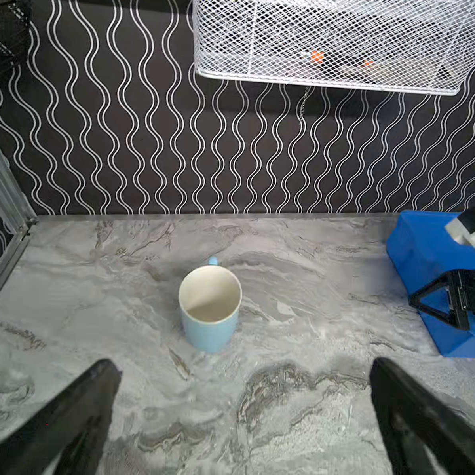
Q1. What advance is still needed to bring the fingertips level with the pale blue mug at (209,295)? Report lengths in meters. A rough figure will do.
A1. 0.25 meters

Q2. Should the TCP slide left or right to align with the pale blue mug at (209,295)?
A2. Left

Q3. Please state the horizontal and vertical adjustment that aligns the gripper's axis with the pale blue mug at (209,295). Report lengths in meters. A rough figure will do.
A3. Left 0.05 meters / down 0.19 meters

